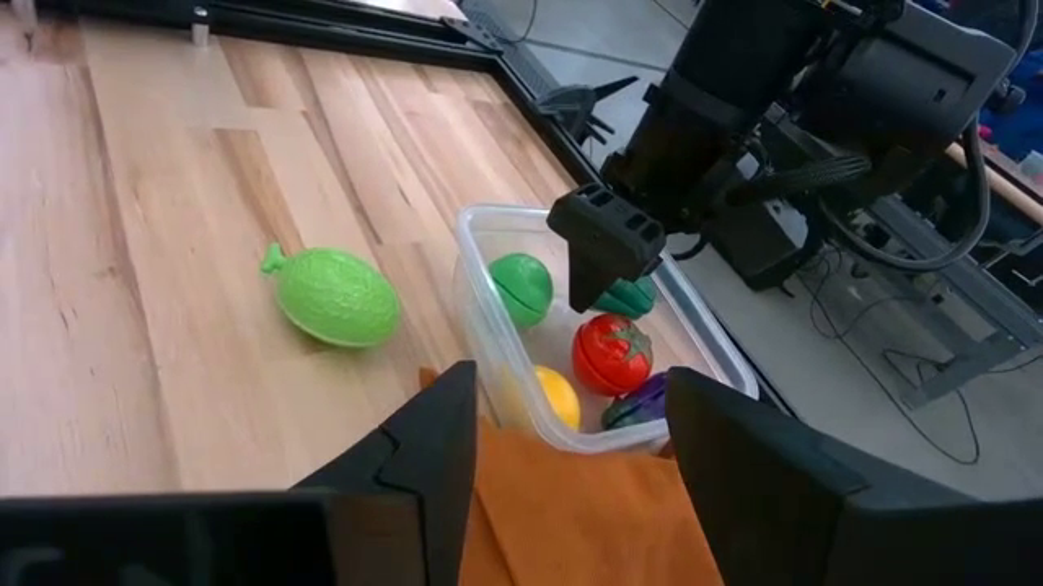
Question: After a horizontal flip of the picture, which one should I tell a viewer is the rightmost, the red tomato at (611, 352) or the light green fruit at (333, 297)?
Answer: The light green fruit.

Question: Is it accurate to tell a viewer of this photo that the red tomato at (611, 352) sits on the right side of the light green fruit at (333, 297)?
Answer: Yes.

